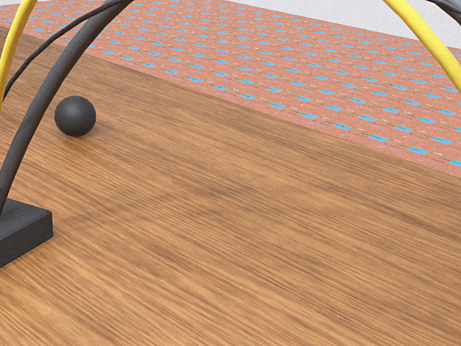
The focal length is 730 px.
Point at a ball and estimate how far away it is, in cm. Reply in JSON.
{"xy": [75, 116], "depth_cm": 87.4}
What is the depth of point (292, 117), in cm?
343.1
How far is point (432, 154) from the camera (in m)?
3.042
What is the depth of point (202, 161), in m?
0.847
